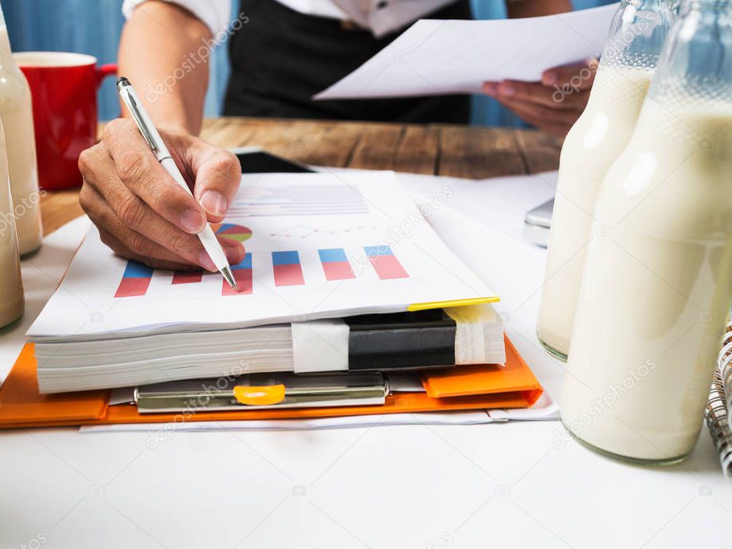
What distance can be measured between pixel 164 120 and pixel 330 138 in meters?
0.43

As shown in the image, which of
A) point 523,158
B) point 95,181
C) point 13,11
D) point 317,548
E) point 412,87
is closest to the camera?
point 317,548

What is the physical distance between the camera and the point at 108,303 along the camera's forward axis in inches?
18.2

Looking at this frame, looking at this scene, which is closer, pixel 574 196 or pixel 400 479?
pixel 400 479

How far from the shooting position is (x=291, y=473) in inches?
15.4

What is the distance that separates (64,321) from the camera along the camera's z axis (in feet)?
1.41

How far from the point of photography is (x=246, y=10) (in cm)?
141

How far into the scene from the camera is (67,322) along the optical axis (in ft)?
1.41

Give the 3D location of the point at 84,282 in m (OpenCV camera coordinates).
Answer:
(-0.22, 0.01, 0.51)

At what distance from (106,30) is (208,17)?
1.19 m

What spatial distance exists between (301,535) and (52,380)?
0.20m

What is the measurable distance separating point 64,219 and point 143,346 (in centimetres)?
46

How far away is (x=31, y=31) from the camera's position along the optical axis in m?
2.04

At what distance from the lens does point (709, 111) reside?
1.13ft

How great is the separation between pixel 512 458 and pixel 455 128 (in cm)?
103

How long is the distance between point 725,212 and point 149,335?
35cm

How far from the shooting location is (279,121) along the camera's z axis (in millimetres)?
1323

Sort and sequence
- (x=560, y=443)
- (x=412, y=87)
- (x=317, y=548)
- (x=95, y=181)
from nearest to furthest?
(x=317, y=548) → (x=560, y=443) → (x=95, y=181) → (x=412, y=87)

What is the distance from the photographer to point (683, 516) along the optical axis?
14.5 inches

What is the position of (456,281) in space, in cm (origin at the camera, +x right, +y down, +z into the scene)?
(7, 1, 49)

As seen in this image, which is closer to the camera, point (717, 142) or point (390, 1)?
point (717, 142)

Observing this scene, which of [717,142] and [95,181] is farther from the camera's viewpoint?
[95,181]

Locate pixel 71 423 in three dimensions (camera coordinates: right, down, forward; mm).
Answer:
(-191, 96, 420)
